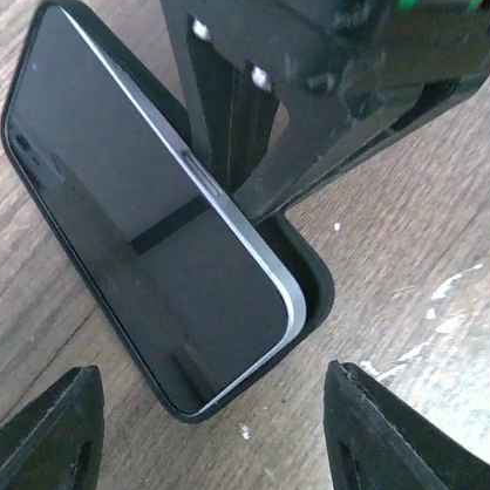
Query: Please tell me if, in the camera image, the end effector must shift up or down to be aimed at the black phone case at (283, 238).
Result: up
Query: Please report the distance between the lens and the black phone case.
Result: 13.1 cm
Query: What lateral offset separates the black phone case from the gripper's fingertips?
Result: right by 2.0 cm
